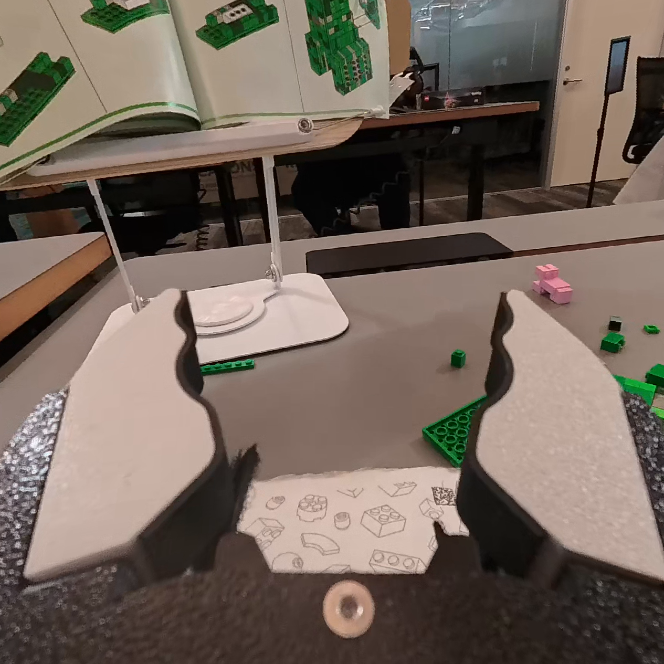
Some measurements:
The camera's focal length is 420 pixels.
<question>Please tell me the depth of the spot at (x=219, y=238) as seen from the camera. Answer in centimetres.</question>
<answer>345.6</answer>
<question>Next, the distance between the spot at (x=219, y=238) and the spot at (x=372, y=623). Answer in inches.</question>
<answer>142.5</answer>
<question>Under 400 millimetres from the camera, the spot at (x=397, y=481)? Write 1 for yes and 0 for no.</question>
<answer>1</answer>
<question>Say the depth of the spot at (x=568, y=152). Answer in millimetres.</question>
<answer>3834</answer>
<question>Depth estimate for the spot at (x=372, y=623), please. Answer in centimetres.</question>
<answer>5.0</answer>
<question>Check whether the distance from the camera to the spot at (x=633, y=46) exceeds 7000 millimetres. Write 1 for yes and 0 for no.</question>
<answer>0</answer>
